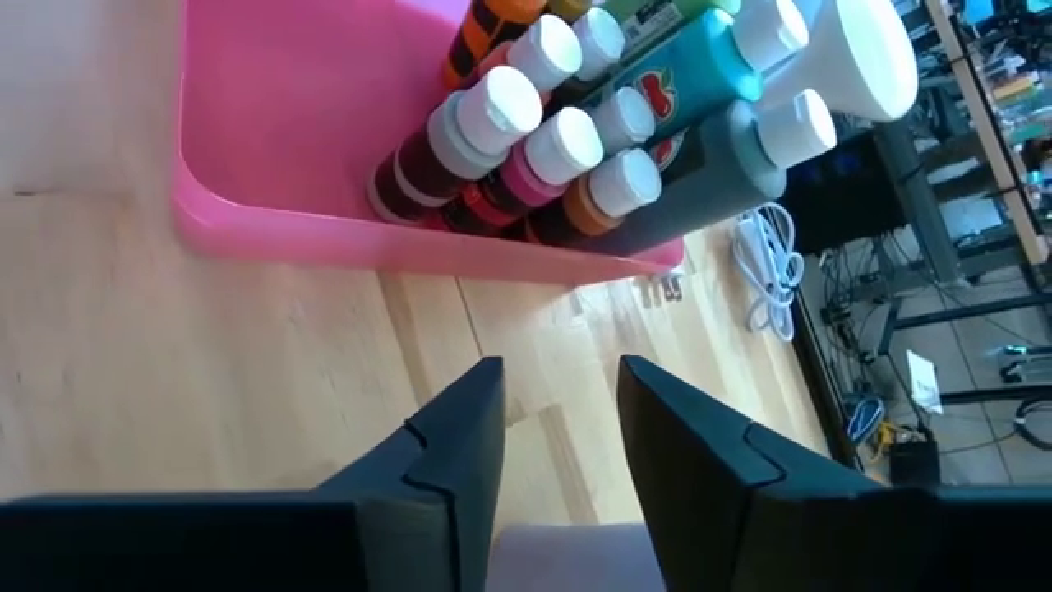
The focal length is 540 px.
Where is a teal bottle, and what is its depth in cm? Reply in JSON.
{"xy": [699, 73], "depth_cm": 24.7}
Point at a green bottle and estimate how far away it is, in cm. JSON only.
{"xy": [648, 27], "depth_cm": 27.6}
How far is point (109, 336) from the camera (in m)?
0.185
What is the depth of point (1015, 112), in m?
2.394
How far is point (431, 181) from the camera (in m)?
0.229
